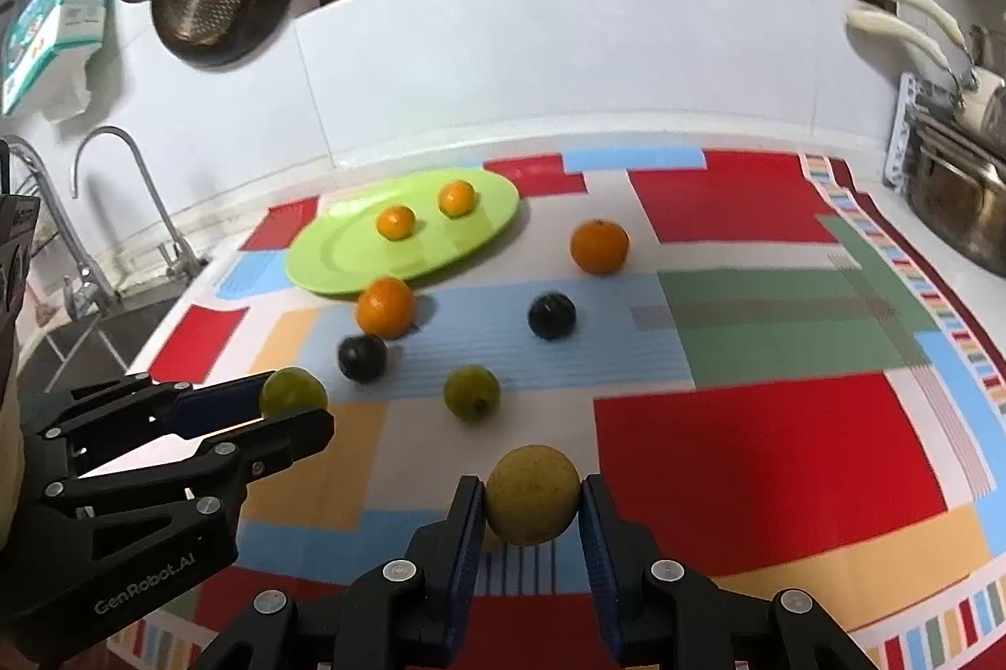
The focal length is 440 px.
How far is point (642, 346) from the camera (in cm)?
24.5
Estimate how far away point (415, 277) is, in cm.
32.1
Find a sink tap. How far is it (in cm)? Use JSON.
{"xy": [183, 265], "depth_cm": 42.3}
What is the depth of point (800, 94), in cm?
36.3
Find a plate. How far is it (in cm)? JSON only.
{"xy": [337, 255], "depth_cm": 36.2}
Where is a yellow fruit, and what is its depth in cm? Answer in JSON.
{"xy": [534, 482], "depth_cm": 10.7}
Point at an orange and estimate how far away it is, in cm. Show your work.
Position in the image: (597, 245)
Edges: (571, 241), (626, 252)
Apparent span = √((626 − 571)² + (252 − 241)²) = 56 px
Physical span ≈ 3.9 cm
Depth = focal length × physical span ÷ apparent span = 440 × 3.9 ÷ 56 = 30.6 cm
